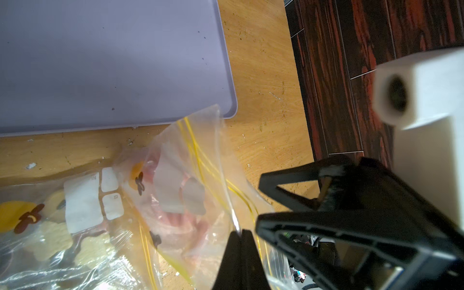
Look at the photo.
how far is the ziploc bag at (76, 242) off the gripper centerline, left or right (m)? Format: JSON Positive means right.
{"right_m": -0.159}
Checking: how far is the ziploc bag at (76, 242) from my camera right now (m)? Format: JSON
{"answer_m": 0.160}
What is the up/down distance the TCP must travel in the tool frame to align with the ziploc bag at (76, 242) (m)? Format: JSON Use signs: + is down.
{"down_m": 0.063}
